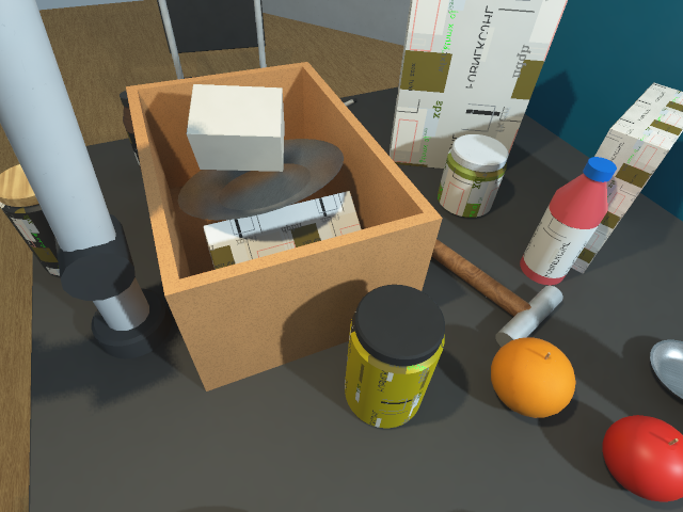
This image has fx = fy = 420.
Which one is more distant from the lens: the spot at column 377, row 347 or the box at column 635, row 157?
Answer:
The box at column 635, row 157.
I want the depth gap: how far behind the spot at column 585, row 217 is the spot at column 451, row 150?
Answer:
5.4 in.
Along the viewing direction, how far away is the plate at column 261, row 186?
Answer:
20.9 in.
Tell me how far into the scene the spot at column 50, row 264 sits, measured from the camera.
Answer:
21.2 in.
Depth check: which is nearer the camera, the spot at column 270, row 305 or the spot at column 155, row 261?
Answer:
The spot at column 270, row 305.
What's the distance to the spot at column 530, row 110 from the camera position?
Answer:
35.2 in.
